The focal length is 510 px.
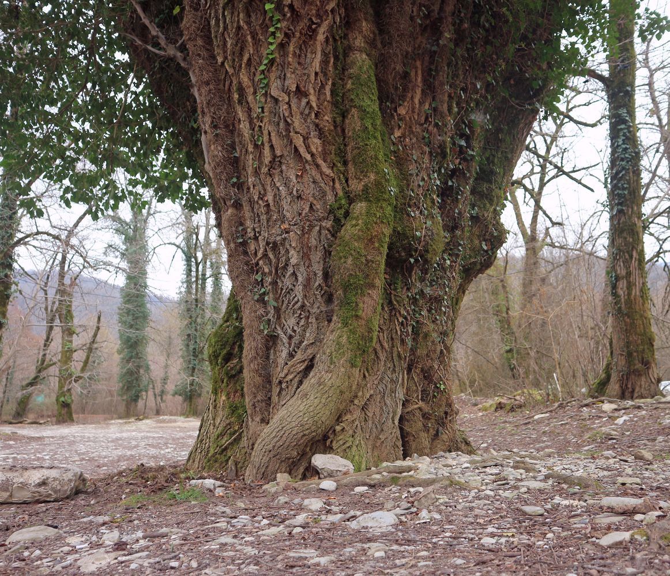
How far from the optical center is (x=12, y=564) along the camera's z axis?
232cm

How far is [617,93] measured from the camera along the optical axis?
9734 mm

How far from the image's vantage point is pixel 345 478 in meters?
3.47

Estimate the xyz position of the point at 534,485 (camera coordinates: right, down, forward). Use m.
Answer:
(1.24, 1.22, 3.13)

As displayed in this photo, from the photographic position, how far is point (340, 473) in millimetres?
3633

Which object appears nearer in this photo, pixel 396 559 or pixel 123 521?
pixel 396 559

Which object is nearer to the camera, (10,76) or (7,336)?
(10,76)

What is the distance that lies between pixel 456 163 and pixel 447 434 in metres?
2.91

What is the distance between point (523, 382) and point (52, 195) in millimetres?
13227

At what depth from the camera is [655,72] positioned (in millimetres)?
10031

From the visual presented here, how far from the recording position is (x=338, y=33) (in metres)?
4.47

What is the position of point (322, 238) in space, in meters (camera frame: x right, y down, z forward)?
(-0.11, -0.41, 4.16)

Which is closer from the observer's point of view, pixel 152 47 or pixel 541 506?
pixel 541 506

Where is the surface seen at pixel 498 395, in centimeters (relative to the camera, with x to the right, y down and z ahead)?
(429, 282, 1330)

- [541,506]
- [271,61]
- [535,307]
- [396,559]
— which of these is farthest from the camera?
[535,307]

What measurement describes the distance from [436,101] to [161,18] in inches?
120

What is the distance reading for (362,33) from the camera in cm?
462

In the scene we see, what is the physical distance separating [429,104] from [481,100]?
1.22m

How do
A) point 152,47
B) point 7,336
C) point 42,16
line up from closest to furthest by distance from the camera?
point 152,47
point 42,16
point 7,336

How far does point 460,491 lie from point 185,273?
969 inches

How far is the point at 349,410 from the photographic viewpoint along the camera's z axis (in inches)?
156

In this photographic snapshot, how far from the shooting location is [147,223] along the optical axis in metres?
23.1

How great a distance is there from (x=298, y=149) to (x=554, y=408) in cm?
773
